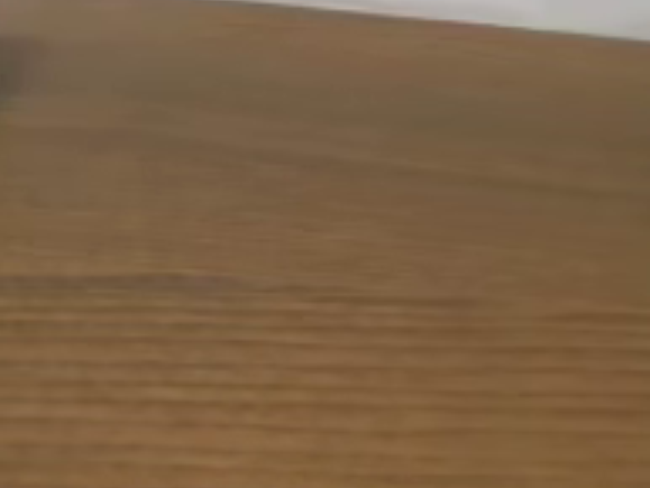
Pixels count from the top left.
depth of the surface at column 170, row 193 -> 0.459 meters.
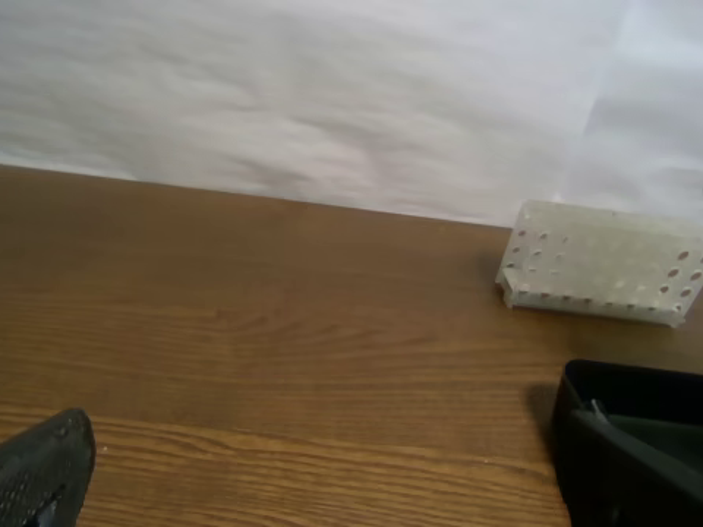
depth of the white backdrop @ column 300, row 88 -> 0.565 meters.
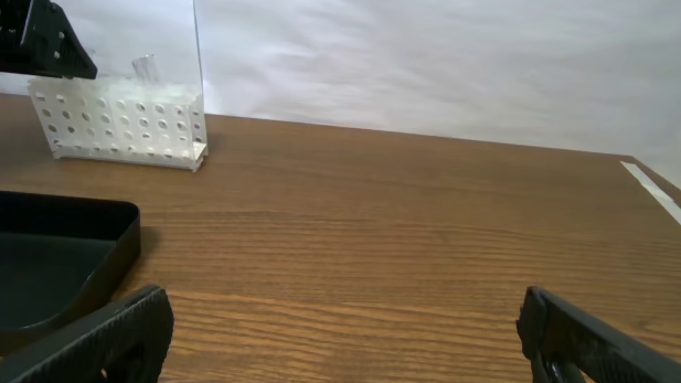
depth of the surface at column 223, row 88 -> 0.597 meters.
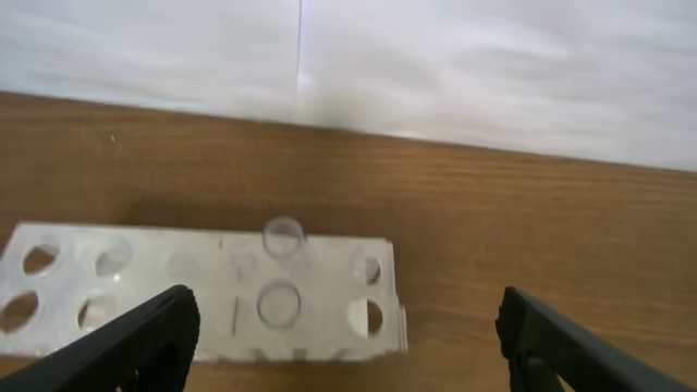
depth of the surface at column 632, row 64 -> 0.261 meters.
